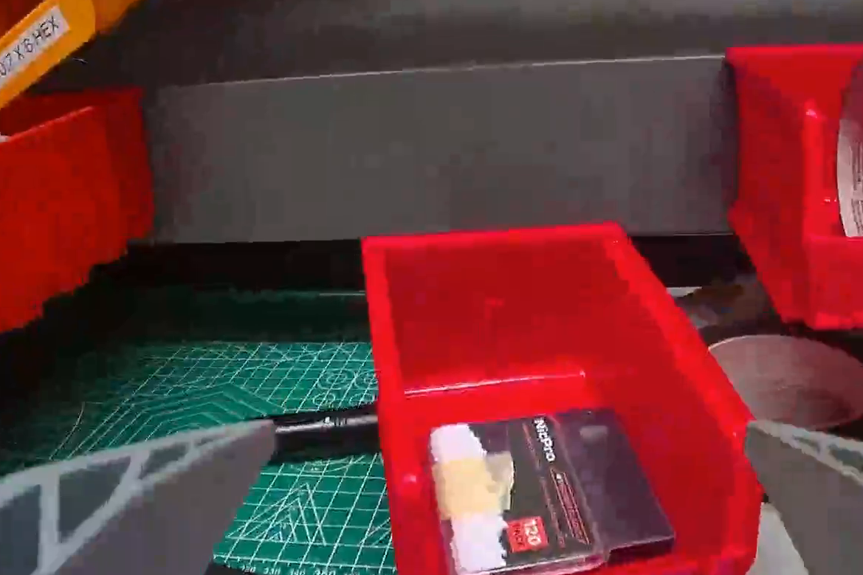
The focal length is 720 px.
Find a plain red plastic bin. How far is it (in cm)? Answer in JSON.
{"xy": [492, 325], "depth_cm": 29.9}
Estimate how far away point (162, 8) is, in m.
0.360
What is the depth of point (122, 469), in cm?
8.1
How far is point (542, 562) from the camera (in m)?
0.222
